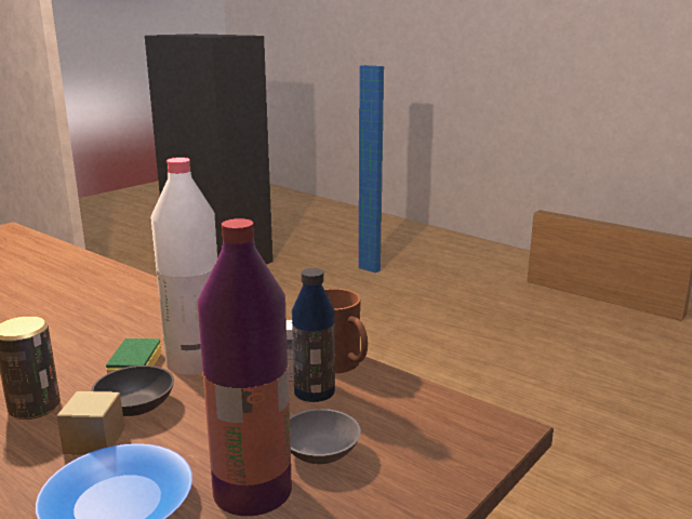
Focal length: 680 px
> Can you tell how far the bowl located at <137, 387> is from the camera? Reply in plain English.
Approximately 0.958 m.
> Let me know the depth of the bottle located at <314, 340>. Reply in plain English.
0.904 m from the camera.
> distance camera point <583, 510>
Reply in plain English.
I'd estimate 2.089 m.
> Depth reading at point <265, 423>? Reply in plain English.
Looks like 0.693 m.
> Depth estimate for point <343, 433>, please. Reply in plain English.
Around 0.847 m.
> In this image, is point <413, 427> over 0.5 m away from the camera? True or false?
True.
> Length of the straight line joining the bowl located at <137, 387> and the bottle located at <314, 340>? Reply in plain English.
I'd say 0.266 m.
